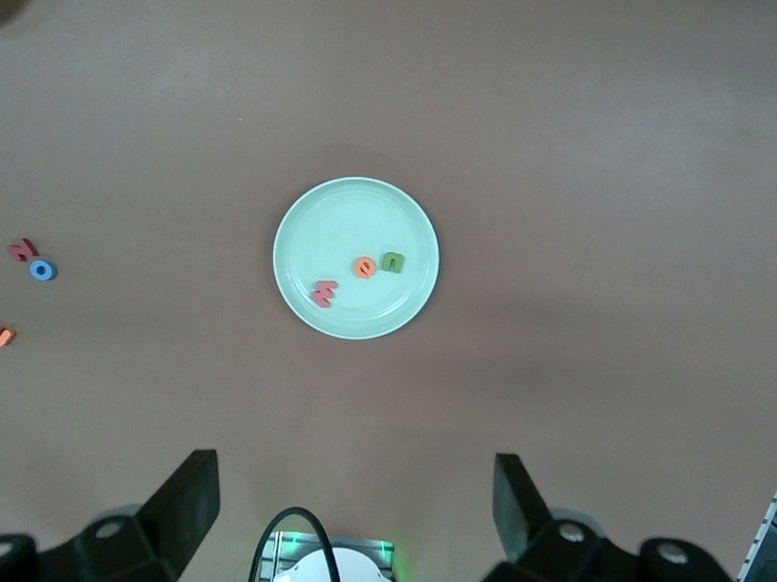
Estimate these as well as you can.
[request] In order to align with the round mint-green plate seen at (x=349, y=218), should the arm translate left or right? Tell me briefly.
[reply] Hmm, left.
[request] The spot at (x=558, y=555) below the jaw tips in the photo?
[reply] Yes.
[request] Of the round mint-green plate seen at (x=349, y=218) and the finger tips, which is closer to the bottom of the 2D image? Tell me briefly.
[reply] The finger tips are closer to the bottom edge than the round mint-green plate seen at (x=349, y=218).
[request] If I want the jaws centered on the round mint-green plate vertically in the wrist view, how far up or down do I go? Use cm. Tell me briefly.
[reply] Move 10.2 cm up.
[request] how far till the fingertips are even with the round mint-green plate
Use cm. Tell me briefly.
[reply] 42.0 cm more.
